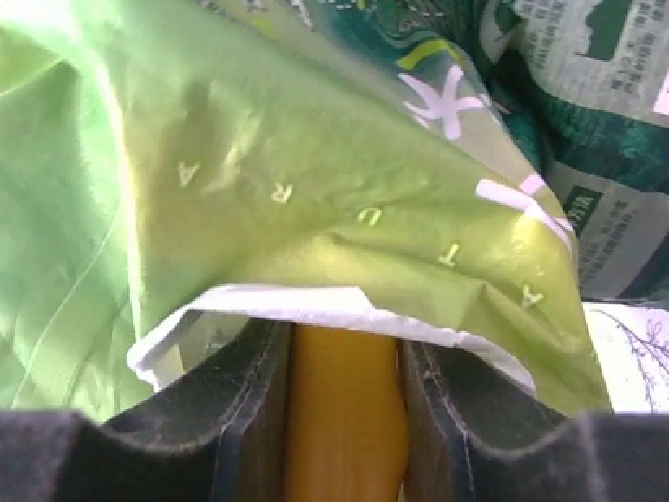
What's the distance to point (398,41) from the camera position in m? Number only.
0.119
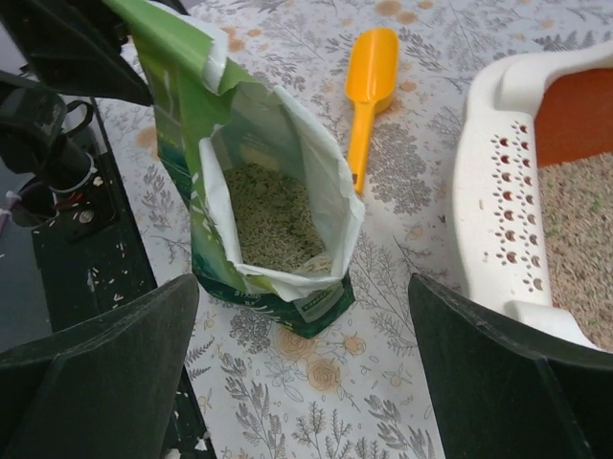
What's the distance to point (415,15) from the camera position in m? Number only.
0.550
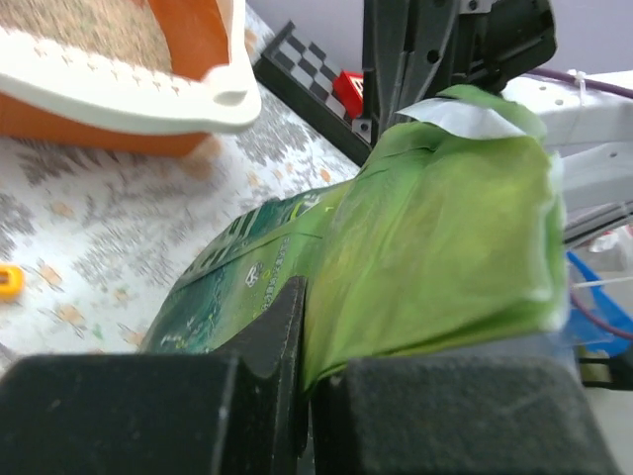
What's the distance to point (370,79) from the camera position in m? Number only.
0.274
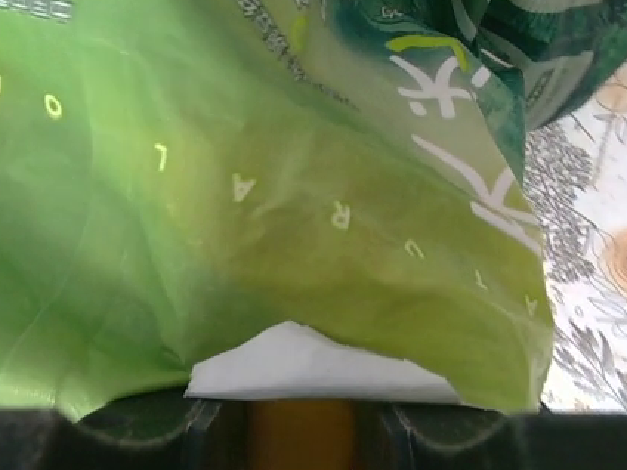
What's the distance to point (2,6) from the camera position in m? Number only.
0.089
